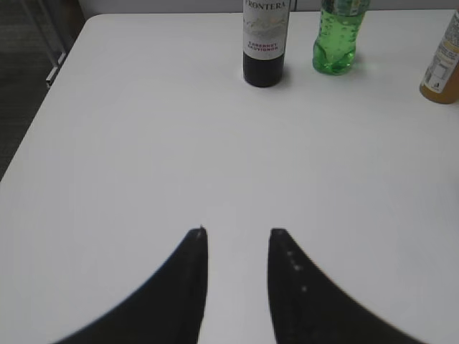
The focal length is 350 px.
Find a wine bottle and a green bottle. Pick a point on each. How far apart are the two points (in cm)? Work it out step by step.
Wine bottle: at (265, 39), depth: about 50.1 cm
Green bottle: at (337, 39), depth: about 53.8 cm
Difference in the image plane: about 11.4 cm
Depth difference = 53.8 - 50.1 = 3.7 cm
Total distance = sqrt(difference in the image plane^2 + depth difference^2) = sqrt(11.4^2 + 3.7^2) = 12.0 cm
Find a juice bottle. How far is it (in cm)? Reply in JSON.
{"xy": [444, 60], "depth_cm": 48.2}
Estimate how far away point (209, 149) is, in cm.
48.1
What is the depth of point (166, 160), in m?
0.472
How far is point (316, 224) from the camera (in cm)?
39.8
